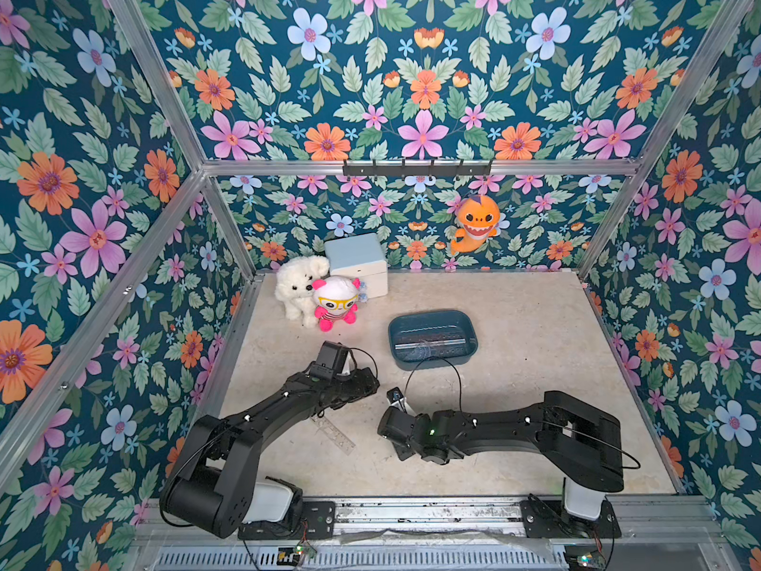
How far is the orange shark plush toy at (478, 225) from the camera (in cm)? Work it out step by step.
Physical size ≈ 11.2 cm
Edge pixels: (459, 221), (497, 229)
Apparent size = √((497 − 459)² + (229 − 221)²) = 39 px
Focal length ≈ 350 px
Distance from the camera = focal length × physical size / apparent size = 350 × 11.2 / 39 = 100.5 cm
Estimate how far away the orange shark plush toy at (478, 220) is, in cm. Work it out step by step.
Physical size ≈ 17.5 cm
Edge pixels: (471, 249), (484, 192)
Apparent size = √((484 − 471)² + (249 − 192)²) = 58 px
Distance from the camera = focal length × physical size / apparent size = 350 × 17.5 / 58 = 105.6 cm
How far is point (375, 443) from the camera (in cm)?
86.5
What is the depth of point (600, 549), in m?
0.71
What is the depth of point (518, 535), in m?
0.74
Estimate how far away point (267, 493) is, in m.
0.57
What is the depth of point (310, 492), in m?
0.80
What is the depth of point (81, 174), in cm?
62.4
